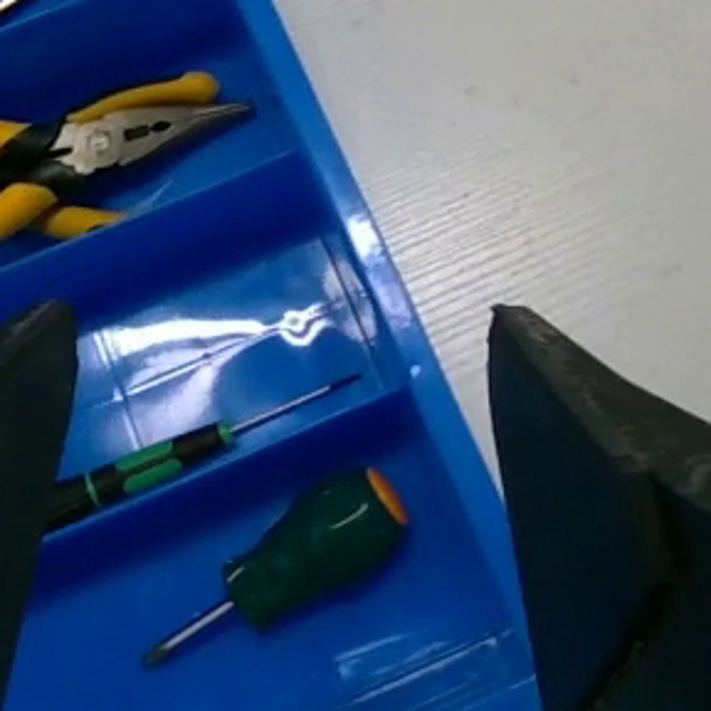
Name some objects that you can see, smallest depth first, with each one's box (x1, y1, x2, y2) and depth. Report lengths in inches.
1. green stubby screwdriver: [143, 467, 407, 667], 11.7 in
2. green black precision screwdriver: [44, 373, 358, 533], 12.7 in

